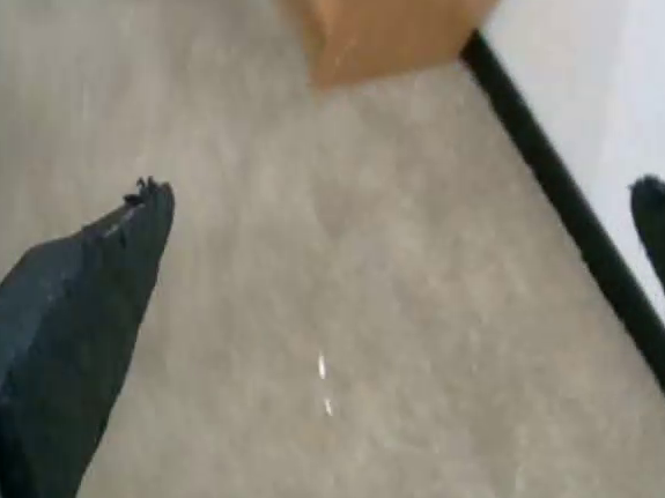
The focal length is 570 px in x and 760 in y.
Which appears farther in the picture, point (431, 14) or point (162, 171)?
point (431, 14)

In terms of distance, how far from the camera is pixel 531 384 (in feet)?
2.264

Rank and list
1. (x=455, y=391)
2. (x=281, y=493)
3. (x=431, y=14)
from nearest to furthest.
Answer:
(x=281, y=493) < (x=455, y=391) < (x=431, y=14)

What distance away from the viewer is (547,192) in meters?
0.868

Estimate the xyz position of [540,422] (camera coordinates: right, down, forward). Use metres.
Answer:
(0.248, 0.154, 0.669)

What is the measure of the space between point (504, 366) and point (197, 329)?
1.211 ft

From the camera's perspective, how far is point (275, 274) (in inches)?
23.20

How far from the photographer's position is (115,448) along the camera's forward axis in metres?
0.456

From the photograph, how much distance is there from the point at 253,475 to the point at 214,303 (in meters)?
0.126

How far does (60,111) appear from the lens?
55.6 centimetres

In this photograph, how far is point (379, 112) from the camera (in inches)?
30.52

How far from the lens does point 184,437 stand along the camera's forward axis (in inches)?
19.07

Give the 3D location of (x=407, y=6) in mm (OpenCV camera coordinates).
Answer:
(100, -241, 731)

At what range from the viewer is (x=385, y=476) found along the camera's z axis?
0.552 m

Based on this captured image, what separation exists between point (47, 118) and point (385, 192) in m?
0.380

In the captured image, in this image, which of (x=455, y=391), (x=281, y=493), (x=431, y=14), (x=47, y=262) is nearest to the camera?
(x=47, y=262)

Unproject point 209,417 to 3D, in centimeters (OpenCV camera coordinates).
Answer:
(-10.5, 10.9, 50.0)

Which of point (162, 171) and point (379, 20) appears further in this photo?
point (379, 20)

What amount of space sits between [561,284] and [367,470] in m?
0.406

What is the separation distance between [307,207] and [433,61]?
1.134ft

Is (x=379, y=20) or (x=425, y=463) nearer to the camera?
(x=425, y=463)

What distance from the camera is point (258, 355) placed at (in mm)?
545

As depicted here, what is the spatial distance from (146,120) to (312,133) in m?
0.199
